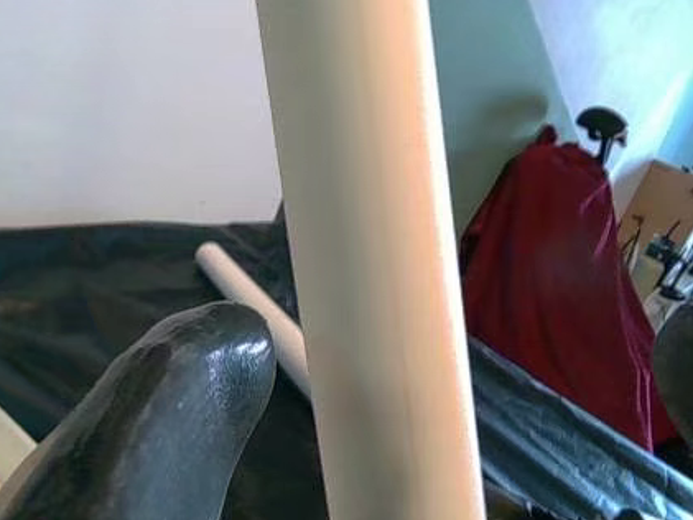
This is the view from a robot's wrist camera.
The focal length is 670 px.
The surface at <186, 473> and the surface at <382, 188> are 5.4 centimetres apart.
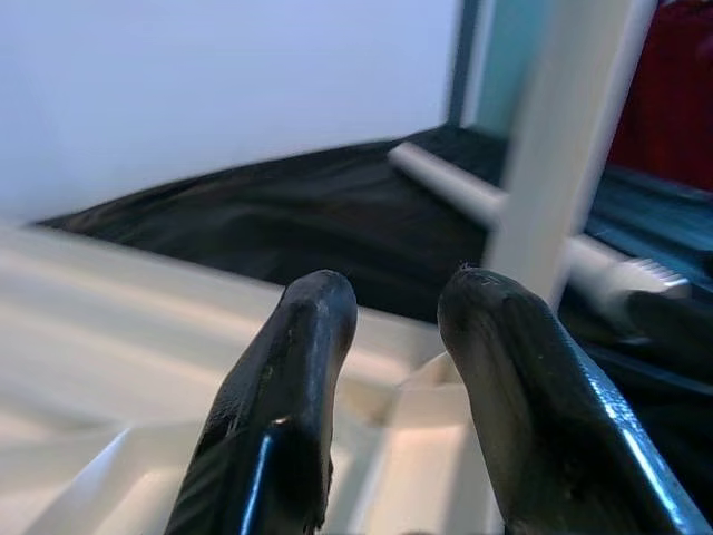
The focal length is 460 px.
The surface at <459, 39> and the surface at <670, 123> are 44.7 centimetres apart.
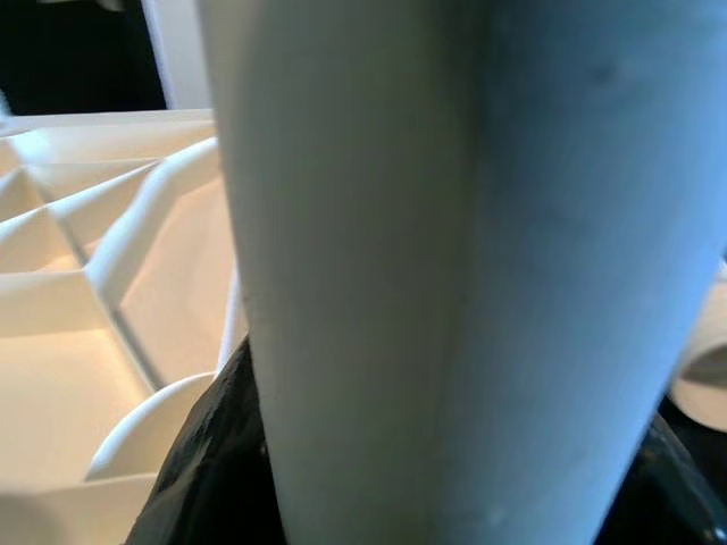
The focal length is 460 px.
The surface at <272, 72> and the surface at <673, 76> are 3.5 centimetres apart.
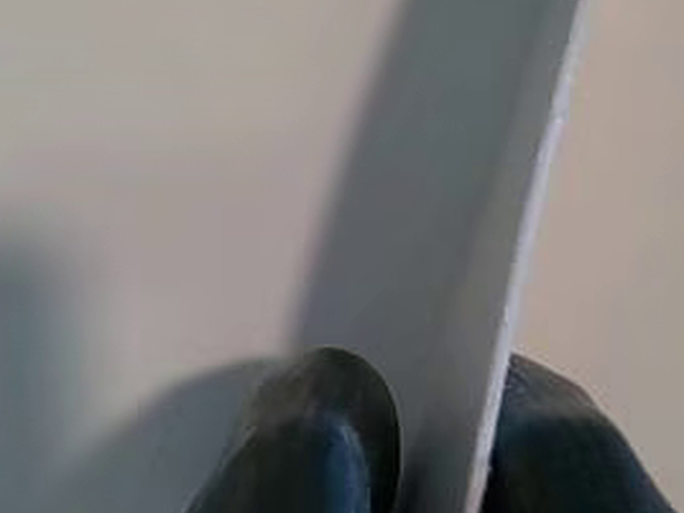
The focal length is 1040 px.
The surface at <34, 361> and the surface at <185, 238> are 2.4 centimetres apart.
